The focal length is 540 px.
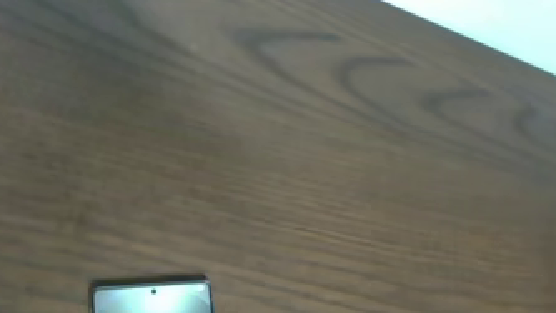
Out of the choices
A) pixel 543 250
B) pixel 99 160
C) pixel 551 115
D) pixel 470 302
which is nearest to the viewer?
pixel 99 160

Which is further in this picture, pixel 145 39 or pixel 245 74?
pixel 245 74

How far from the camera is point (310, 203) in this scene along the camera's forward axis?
17.38 inches

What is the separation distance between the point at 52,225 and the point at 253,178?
148mm

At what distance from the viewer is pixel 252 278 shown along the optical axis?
395mm

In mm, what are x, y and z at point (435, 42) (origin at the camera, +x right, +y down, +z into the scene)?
(172, -123, 589)

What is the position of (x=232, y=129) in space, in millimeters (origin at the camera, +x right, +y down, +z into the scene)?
(-35, -21, 436)

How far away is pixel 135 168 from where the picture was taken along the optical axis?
38.9 centimetres

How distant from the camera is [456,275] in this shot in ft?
1.59

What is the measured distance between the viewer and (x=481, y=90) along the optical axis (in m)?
0.60

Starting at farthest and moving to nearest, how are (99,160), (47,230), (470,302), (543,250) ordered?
(543,250) → (470,302) → (99,160) → (47,230)

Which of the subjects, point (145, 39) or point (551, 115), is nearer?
point (145, 39)

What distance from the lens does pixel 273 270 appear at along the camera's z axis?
40.5 cm

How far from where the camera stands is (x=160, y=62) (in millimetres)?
429

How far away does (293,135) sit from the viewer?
0.46 meters

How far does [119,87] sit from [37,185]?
0.09 metres

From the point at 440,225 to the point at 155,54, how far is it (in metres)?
0.29

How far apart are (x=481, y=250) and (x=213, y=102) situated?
29.2 centimetres

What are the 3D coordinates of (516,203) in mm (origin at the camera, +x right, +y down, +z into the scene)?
(256, 50, 557)

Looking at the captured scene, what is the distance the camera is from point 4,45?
381mm

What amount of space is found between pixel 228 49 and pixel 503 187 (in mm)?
319

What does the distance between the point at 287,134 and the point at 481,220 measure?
0.22m
